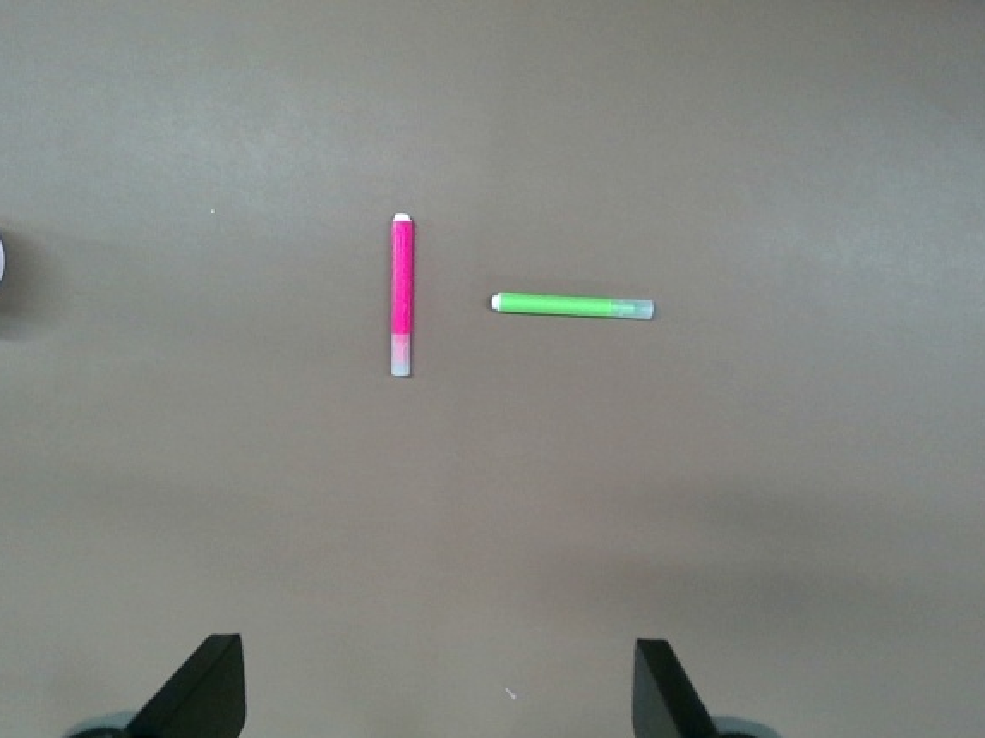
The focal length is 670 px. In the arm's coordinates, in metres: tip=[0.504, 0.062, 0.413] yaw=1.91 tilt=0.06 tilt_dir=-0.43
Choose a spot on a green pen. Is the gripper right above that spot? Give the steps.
Green pen: at (574, 306)
Spot straight below the gripper: (492, 407)
Gap right in the picture ≈ 0.069 m
Gap up in the picture ≈ 0.086 m
Picture right, in the arm's axes = (cos(yaw), sin(yaw)) = (cos(1.91), sin(1.91)) = (-0.333, 0.943)
Picture up, in the arm's axes = (-sin(yaw), cos(yaw)) = (-0.943, -0.333)
Move = gap right × picture right + gap up × picture up = 0.069 × (-0.333, 0.943) + 0.086 × (-0.943, -0.333) = (-0.104, 0.036) m
Goal = tip + move = (0.504, 0.062) + (-0.104, 0.036) = (0.400, 0.098) m
Distance to move = √((-0.104)² + 0.036²) = 0.110 m
Lined up (within 0.02 m)? 0.110 ≥ 0.02, so no
